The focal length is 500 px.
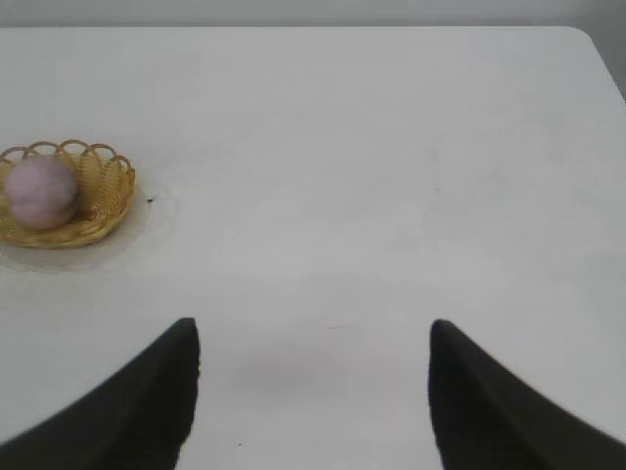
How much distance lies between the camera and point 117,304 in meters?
0.392

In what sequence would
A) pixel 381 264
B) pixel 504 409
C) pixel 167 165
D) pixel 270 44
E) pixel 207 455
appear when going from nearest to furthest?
pixel 504 409 → pixel 207 455 → pixel 381 264 → pixel 167 165 → pixel 270 44

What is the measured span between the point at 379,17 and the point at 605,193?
36.9cm

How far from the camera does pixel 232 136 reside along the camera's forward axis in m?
0.515

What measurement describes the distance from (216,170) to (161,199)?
0.190ft

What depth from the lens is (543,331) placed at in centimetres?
36.6

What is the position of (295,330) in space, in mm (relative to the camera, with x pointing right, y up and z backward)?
(-15, -79, -372)

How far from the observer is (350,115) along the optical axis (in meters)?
0.530

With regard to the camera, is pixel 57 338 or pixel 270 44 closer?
pixel 57 338

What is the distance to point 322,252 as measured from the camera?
16.42 inches

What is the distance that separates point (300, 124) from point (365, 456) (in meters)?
0.328

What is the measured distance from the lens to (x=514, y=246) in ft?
1.362

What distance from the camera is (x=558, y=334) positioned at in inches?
14.34

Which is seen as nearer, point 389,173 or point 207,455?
point 207,455

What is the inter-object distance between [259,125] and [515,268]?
0.286 metres

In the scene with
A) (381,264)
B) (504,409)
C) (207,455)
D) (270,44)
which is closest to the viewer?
(504,409)

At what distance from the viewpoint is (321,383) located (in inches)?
13.60

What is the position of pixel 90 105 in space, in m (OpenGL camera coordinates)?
(-0.248, 0.131, -0.556)

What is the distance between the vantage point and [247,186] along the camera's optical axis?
0.469 metres

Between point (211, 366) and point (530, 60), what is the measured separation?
0.491 m

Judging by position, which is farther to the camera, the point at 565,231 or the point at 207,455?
the point at 565,231

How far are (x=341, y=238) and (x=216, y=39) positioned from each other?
35.5 centimetres

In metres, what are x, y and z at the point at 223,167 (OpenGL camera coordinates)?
(-0.090, 0.054, -0.486)
